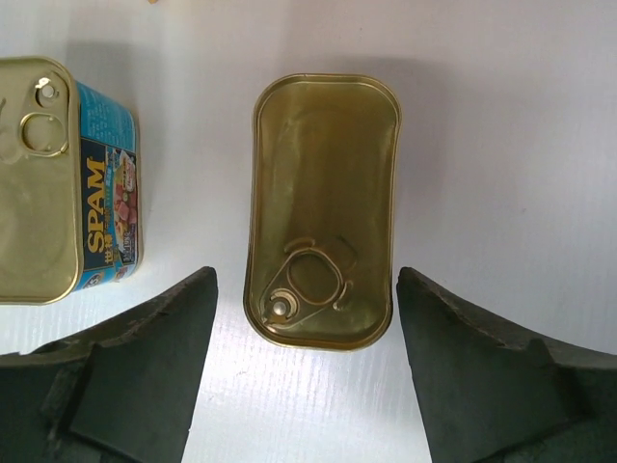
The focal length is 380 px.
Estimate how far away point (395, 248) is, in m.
0.185
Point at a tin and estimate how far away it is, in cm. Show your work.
Location: (318, 286)
Endpoints: (316, 347), (328, 74)
Size in the image = sqrt((328 - 316)^2 + (347 - 74)^2) = 273 px
Physical size: about 10.1 cm
Distance from the camera = focal length * physical size / size in the image = 380 * 10.1 / 273 = 14.1 cm
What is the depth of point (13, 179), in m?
0.155
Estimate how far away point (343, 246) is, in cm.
13.9
